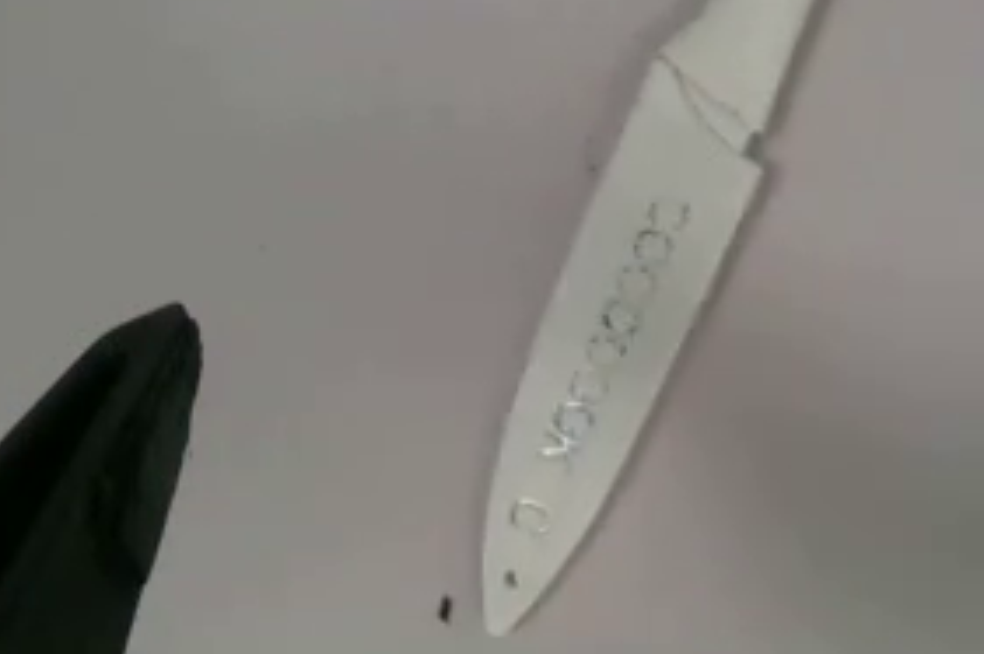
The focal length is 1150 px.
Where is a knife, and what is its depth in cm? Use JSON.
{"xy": [681, 180], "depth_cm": 20.6}
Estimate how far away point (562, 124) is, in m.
0.22
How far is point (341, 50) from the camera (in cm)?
22.5
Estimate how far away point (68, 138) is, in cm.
23.6
